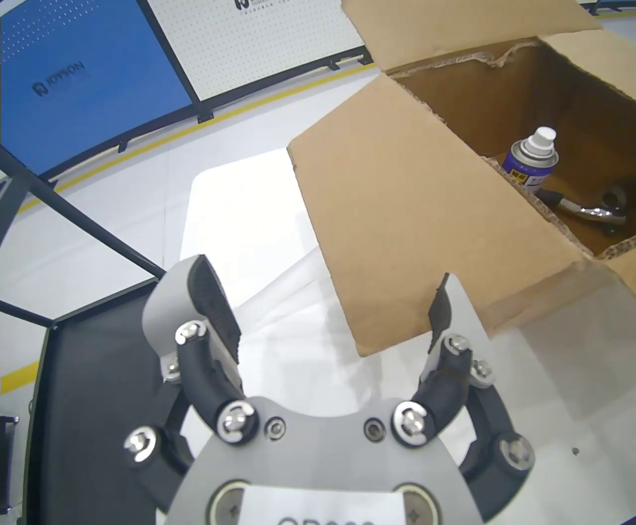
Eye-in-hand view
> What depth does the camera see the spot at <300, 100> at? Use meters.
1.817
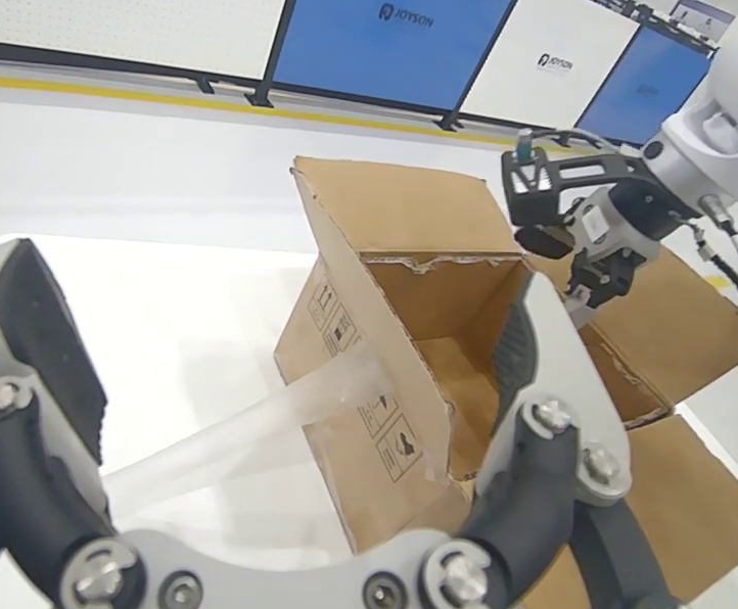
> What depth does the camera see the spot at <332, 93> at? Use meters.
2.783
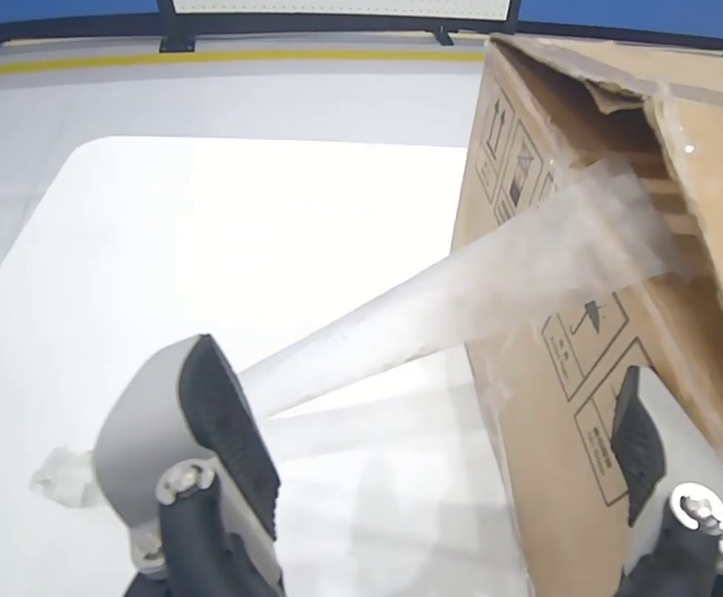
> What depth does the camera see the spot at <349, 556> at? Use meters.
0.210
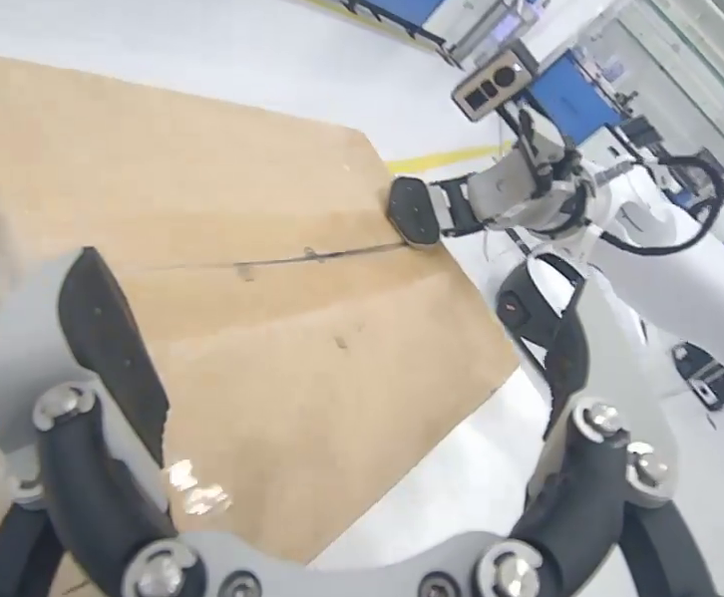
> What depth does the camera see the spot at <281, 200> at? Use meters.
0.270
